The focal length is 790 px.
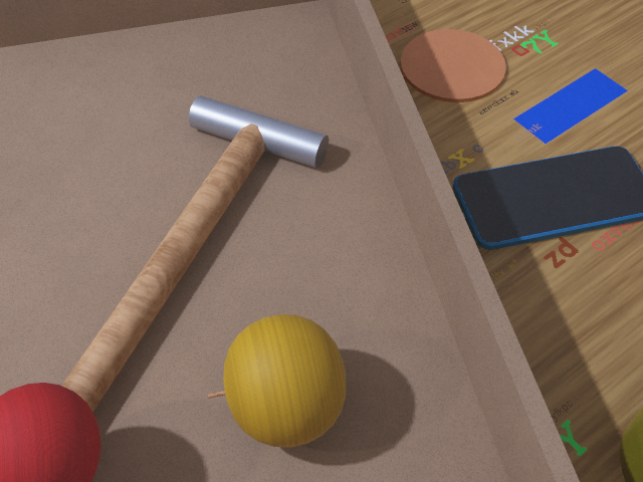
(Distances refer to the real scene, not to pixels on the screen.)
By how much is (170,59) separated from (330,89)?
14.6 cm

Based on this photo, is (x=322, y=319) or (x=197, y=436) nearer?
(x=197, y=436)

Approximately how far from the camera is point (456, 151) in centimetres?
63.0

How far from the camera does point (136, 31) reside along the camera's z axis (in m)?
0.716

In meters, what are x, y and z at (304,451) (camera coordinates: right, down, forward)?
(-0.010, 0.128, 0.479)

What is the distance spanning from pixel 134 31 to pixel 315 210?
10.50 inches

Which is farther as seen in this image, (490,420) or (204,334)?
(204,334)

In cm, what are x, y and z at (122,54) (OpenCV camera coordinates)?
(-17.6, -16.5, 69.7)

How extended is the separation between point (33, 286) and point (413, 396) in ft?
0.896

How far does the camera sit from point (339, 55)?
0.695 metres

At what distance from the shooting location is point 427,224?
538 mm

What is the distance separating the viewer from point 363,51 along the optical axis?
629 millimetres

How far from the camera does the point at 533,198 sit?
23.24 inches

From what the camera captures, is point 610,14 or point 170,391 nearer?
point 170,391

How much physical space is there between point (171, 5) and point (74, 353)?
345 mm

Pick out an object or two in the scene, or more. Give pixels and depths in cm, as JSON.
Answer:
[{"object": "hammer", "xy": [190, 232], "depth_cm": 54.9}, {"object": "coaster", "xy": [452, 65], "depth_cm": 68.5}, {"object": "phone", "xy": [551, 197], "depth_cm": 59.1}]

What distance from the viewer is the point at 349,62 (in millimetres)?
689

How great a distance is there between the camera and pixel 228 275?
1.825ft
